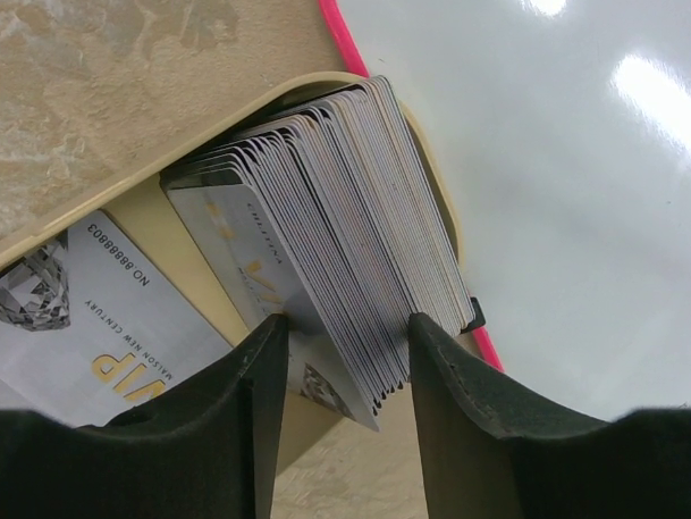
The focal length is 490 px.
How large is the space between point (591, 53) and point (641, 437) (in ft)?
0.514

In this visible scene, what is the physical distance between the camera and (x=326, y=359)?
0.146m

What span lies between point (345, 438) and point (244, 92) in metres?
0.150

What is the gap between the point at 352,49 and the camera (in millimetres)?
178

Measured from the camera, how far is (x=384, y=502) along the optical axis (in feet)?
0.782

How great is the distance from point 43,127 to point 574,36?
16.4cm

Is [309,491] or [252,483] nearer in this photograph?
[252,483]

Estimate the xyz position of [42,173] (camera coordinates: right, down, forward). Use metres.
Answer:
(-0.089, -0.025, 0.146)

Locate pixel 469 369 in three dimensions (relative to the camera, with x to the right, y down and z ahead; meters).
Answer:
(0.024, 0.022, 0.096)

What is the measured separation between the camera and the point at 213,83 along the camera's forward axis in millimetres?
165

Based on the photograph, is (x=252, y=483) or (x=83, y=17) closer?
(x=252, y=483)

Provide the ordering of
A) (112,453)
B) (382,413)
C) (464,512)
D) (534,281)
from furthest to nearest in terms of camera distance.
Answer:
(382,413) → (534,281) → (464,512) → (112,453)

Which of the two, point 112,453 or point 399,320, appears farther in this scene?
point 399,320

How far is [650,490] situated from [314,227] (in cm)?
10.4

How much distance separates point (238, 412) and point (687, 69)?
0.169m

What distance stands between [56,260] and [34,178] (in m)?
0.025

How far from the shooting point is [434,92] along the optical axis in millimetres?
171

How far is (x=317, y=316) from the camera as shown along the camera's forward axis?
5.29 inches

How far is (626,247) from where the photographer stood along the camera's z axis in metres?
0.186

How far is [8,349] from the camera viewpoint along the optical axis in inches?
5.68

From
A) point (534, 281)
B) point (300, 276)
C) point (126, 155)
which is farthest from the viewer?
point (534, 281)

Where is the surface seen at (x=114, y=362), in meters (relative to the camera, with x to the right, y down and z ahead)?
(-0.075, 0.033, 0.159)

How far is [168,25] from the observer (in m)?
0.156
